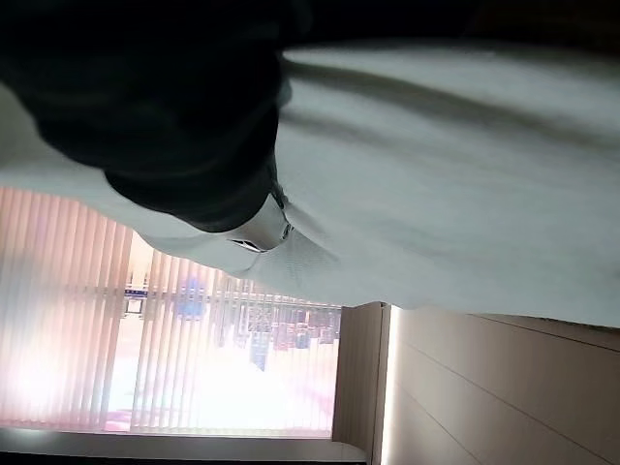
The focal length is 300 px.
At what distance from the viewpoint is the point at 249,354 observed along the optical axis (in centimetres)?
167.6

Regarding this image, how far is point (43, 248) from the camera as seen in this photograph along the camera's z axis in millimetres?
1685

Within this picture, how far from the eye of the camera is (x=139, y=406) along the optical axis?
5.330ft

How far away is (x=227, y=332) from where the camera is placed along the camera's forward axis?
167.5 cm

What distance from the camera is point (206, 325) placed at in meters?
1.674

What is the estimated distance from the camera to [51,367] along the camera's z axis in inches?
63.48

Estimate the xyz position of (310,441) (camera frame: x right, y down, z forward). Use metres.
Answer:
(0.084, 1.048, 1.663)

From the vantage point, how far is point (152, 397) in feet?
5.356

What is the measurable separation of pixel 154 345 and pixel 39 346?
59.4cm

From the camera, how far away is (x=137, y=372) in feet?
5.381

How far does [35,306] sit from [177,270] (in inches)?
30.12

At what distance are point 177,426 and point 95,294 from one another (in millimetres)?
834

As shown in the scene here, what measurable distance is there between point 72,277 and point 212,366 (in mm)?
906

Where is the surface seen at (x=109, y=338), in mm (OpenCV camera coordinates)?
(-991, 489, 1650)

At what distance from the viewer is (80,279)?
5.501 ft

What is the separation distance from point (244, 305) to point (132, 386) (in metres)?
0.719

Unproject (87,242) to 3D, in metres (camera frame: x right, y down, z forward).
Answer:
(-1.147, -0.027, 1.704)

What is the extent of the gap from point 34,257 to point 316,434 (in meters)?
1.813
